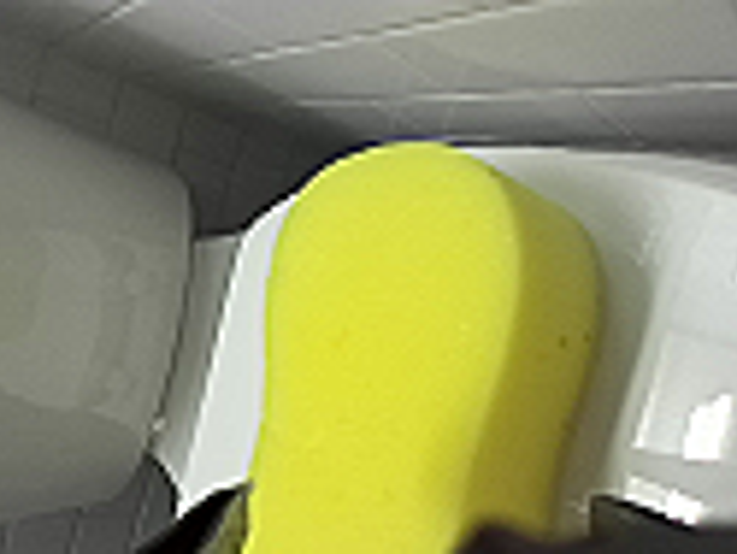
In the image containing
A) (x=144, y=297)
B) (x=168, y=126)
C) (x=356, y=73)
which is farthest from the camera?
(x=168, y=126)

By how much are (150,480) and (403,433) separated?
2.106 ft

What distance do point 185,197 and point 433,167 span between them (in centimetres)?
37.2

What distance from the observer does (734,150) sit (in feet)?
0.93

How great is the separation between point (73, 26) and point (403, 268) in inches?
15.38

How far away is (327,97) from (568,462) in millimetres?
316

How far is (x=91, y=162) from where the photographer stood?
41.7 centimetres

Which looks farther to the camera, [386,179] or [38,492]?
[38,492]

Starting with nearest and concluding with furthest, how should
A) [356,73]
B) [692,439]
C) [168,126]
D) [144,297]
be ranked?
[692,439] → [356,73] → [144,297] → [168,126]

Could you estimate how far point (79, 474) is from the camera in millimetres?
436

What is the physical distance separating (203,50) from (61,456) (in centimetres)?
35.2

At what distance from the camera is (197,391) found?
0.44 meters

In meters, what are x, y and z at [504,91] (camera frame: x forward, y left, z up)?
(0.298, -0.076, 0.105)

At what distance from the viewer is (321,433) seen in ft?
0.61

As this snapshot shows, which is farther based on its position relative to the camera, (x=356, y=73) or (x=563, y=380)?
(x=356, y=73)

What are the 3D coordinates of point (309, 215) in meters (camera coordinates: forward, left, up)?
(0.209, 0.024, 0.025)

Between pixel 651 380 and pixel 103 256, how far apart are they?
0.39 meters

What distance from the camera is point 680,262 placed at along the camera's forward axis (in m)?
0.17

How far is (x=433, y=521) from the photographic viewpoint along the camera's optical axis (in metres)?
0.15

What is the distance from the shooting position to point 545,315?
6.32 inches

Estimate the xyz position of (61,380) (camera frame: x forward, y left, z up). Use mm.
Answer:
(394, 246, -83)

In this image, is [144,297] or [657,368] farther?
[144,297]

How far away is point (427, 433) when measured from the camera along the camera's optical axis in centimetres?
15.7
